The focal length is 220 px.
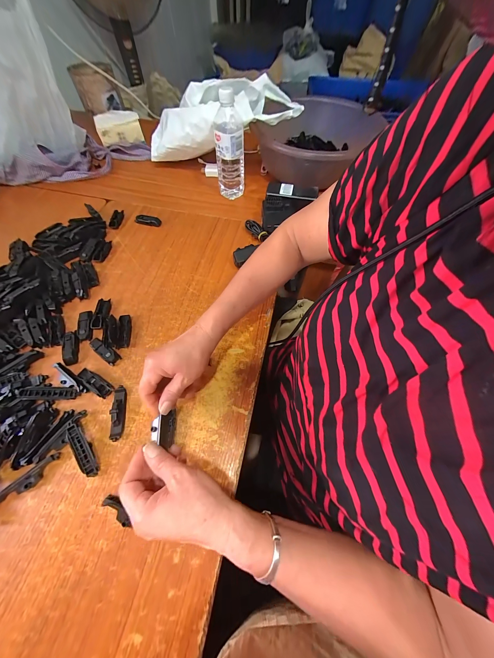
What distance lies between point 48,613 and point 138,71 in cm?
179.3

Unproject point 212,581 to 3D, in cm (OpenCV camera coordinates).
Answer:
(-4.1, 30.2, 26.8)

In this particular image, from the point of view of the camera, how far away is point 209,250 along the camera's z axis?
20.66 inches

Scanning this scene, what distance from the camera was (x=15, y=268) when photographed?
447 millimetres

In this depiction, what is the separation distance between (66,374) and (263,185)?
26.30 inches

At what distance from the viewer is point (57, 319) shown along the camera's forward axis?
424mm

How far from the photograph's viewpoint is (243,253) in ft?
1.563

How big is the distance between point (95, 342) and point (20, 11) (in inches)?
31.90

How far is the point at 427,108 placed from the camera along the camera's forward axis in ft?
0.549

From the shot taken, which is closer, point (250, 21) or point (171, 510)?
point (171, 510)

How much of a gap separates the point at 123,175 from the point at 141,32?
964 mm

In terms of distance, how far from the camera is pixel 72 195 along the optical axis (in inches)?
24.27

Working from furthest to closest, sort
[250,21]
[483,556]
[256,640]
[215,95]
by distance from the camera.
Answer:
[250,21]
[215,95]
[256,640]
[483,556]

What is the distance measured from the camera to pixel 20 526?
289mm

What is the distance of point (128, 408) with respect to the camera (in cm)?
35.9

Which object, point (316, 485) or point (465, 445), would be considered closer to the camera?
point (465, 445)

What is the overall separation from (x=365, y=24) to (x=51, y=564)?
109.53 inches

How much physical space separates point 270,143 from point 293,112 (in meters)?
0.084

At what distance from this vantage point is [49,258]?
47.4 centimetres

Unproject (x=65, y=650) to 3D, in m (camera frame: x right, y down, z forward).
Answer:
(-0.192, 0.342, 0.239)

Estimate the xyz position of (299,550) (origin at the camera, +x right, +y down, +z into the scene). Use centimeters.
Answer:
(5.0, 21.1, 21.4)

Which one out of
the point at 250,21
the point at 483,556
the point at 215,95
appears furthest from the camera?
the point at 250,21

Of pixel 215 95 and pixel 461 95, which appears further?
pixel 215 95
